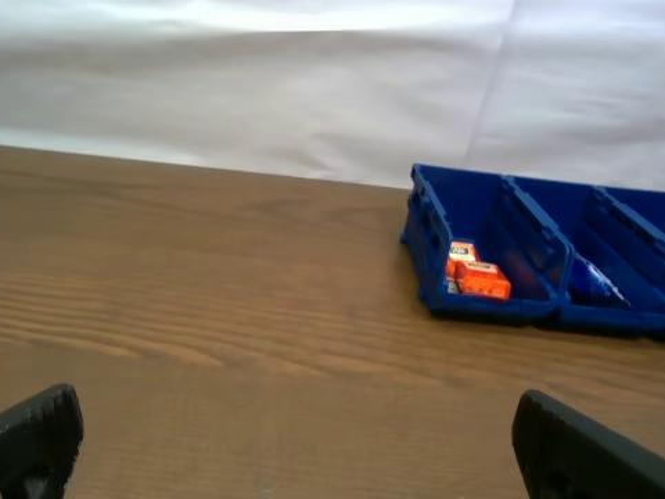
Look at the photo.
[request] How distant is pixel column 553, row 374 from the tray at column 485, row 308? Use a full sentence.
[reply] A straight line from the tray at column 485, row 308 to pixel column 553, row 374 would be 6.9 centimetres long.
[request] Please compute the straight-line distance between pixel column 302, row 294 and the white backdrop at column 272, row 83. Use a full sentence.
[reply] Taking depth into account, pixel column 302, row 294 and the white backdrop at column 272, row 83 are 29.4 centimetres apart.
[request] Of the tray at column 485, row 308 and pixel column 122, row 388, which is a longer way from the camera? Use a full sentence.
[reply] In terms of distance to the camera, between the tray at column 485, row 308 and pixel column 122, row 388 the larger belongs to the tray at column 485, row 308.
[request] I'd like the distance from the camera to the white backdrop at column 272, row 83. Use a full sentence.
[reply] The camera is separated from the white backdrop at column 272, row 83 by 55.3 centimetres.
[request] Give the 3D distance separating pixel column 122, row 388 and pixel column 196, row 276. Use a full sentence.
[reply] The vector from pixel column 122, row 388 to pixel column 196, row 276 has a length of 13.3 centimetres.
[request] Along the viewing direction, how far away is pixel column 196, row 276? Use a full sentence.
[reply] Looking through the camera, pixel column 196, row 276 is about 39.5 centimetres away.
